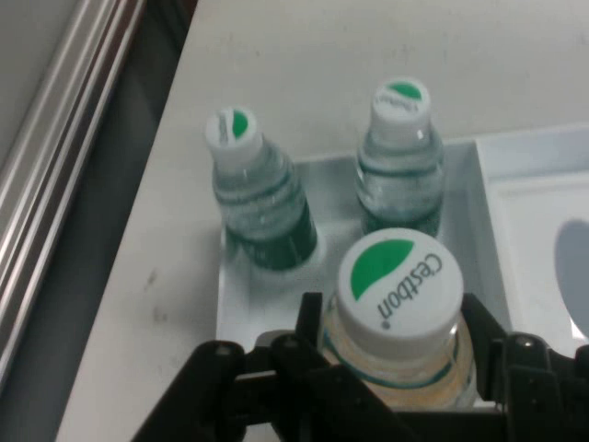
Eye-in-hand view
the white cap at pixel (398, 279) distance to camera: 14.6 cm
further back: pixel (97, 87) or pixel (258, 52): pixel (97, 87)
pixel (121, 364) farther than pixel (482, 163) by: 7.0 cm
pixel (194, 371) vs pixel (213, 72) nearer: pixel (194, 371)
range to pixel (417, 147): 32.6 cm
